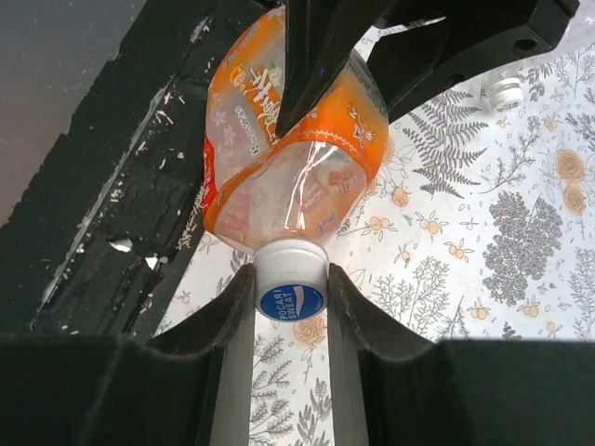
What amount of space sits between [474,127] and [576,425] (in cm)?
42.3

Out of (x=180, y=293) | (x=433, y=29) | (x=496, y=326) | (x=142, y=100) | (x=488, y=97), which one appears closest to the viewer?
(x=433, y=29)

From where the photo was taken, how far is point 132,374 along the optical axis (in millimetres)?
40

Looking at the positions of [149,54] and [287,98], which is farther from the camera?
[149,54]

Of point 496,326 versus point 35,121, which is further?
point 496,326

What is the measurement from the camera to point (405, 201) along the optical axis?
359 mm

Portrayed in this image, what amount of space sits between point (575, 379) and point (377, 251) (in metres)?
0.313

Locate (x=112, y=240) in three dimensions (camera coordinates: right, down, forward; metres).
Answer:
(-0.152, 0.011, 0.298)

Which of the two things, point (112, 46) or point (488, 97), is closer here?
point (112, 46)

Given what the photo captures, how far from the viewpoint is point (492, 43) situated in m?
0.146

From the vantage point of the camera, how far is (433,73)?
167 millimetres

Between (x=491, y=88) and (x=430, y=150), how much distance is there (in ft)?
0.289

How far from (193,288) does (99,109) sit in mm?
177

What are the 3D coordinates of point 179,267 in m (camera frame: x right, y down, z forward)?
(-0.099, 0.034, 0.307)

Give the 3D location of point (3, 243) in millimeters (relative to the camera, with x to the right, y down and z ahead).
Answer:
(-227, 13, 278)

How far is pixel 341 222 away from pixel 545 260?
320mm

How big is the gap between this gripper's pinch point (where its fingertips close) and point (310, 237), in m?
0.016

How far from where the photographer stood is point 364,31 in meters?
0.151

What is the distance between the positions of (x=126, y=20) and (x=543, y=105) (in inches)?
18.10

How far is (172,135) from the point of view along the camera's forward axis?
0.329m

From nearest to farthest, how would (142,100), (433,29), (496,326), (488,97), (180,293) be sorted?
1. (433,29)
2. (180,293)
3. (142,100)
4. (496,326)
5. (488,97)

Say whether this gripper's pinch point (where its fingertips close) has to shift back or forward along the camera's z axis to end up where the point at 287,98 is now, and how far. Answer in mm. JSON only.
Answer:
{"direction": "forward", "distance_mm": 38}

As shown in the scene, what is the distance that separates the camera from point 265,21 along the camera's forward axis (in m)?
0.223

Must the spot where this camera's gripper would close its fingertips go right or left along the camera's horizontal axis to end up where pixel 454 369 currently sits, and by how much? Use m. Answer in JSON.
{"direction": "right", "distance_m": 0.017}

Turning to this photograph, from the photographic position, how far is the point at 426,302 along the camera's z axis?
34.0 cm

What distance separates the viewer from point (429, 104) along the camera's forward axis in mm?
390

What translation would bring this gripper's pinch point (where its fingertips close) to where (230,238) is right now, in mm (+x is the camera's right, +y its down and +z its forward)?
(-33, -13, 35)
